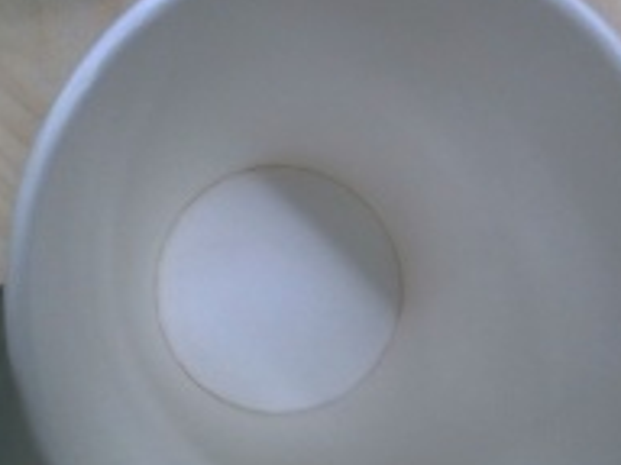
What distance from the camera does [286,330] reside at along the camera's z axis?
5.91 inches

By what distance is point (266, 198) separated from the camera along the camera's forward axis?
0.502 feet

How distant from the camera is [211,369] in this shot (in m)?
0.146

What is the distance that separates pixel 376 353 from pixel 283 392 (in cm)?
2.1

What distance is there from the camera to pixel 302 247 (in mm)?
154

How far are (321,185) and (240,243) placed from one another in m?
0.022

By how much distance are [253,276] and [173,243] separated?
0.019 meters

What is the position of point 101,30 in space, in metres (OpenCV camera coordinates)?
(-0.048, -0.046, 0.162)

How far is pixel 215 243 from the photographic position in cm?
15.2

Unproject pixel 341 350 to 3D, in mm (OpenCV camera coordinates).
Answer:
(7, 25, 149)

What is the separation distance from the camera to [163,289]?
0.147 m

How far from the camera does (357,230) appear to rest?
15.4 cm

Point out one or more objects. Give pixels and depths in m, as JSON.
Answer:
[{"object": "cup", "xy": [344, 276], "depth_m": 0.154}]

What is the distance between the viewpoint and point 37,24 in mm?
159
